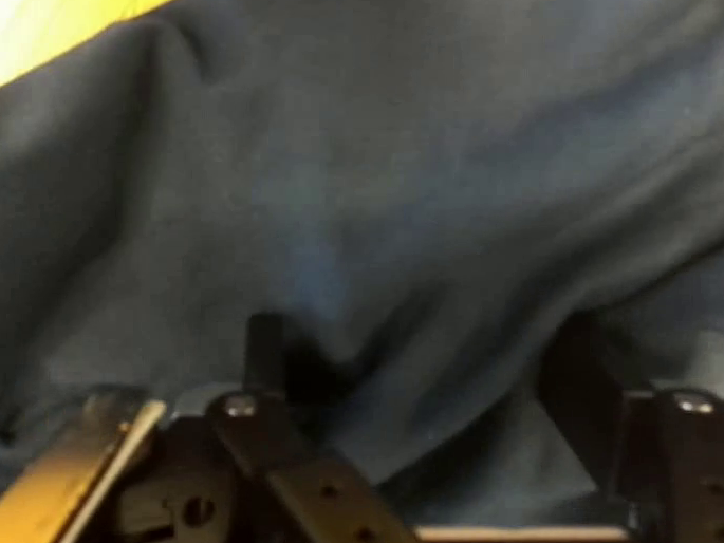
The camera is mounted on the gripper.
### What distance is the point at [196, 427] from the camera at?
123 millimetres

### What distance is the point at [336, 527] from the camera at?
89 millimetres

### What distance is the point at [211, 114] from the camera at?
155 millimetres

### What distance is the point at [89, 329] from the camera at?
161 millimetres

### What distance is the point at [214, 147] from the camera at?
157 millimetres

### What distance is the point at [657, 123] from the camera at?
152 millimetres

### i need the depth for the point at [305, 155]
155 millimetres

